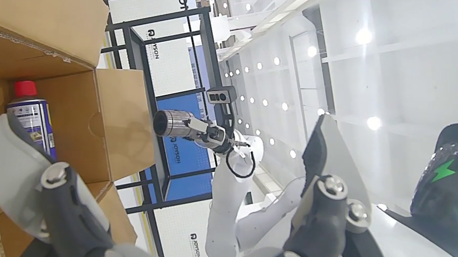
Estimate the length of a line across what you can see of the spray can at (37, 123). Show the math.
Actual span ≈ 13.9 cm
Edges: (13, 85), (55, 151)
Span in pixels = sqrt((55 - 13)^2 + (151 - 85)^2) = 78 px
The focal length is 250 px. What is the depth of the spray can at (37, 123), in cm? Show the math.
Distance = focal length * actual span / span in pixels = 250 * 13.9 / 78 = 44.6 cm
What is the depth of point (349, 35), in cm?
444.6
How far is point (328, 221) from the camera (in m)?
0.071
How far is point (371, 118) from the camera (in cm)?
431.6
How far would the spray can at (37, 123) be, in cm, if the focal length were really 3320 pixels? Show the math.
Distance = focal length * actual span / span in pixels = 3320 * 13.9 / 78 = 591.6 cm
